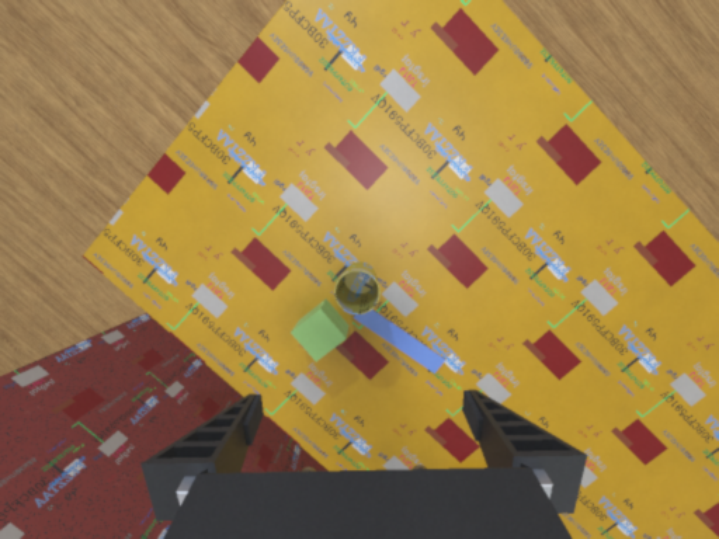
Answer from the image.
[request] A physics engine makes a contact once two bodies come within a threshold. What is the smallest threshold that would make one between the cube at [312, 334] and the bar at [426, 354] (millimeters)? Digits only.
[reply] 12
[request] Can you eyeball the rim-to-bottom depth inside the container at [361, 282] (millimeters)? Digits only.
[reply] 73
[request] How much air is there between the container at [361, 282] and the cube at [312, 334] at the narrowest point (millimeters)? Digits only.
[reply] 28
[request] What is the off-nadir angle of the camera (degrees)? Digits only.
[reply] 10
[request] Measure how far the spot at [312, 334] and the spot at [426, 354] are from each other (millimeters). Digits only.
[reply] 150
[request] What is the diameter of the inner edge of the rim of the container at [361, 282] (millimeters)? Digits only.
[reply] 44
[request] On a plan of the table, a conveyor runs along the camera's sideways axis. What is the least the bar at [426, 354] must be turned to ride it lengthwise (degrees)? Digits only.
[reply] 35
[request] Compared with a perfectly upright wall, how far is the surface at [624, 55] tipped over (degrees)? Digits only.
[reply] 90
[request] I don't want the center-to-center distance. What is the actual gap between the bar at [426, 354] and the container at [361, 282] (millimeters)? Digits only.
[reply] 13
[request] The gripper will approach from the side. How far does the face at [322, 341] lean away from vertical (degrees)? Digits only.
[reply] 90
